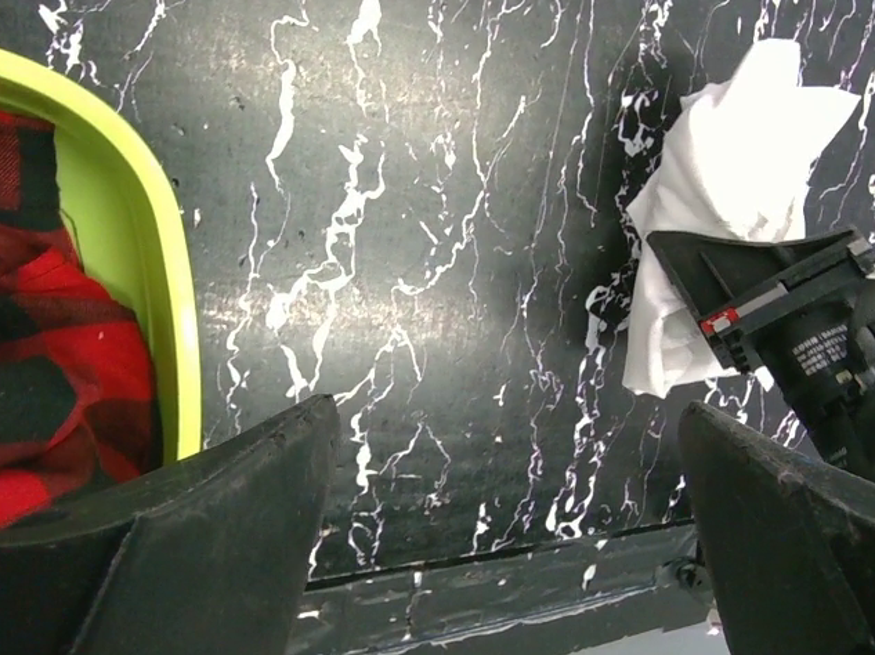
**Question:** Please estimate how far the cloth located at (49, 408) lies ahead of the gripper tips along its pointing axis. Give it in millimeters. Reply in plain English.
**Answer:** Along the gripper's pointing direction, the cloth located at (49, 408) lies ahead of the fingertips by 31 mm.

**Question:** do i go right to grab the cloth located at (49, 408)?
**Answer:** no

